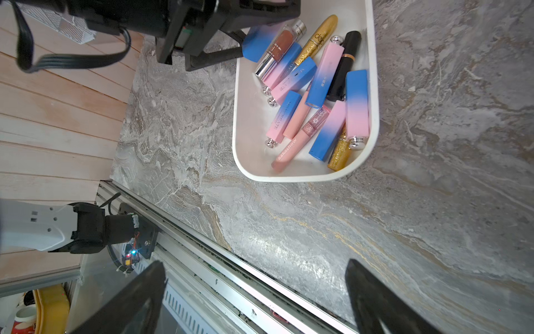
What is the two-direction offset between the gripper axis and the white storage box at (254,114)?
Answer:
Left 0.7cm, up 2.4cm
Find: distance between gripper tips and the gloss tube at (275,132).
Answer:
20.4cm
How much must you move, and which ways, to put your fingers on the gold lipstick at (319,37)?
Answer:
Right 8.6cm, up 12.0cm, forward 24.9cm
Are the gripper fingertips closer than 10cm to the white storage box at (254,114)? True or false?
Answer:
False
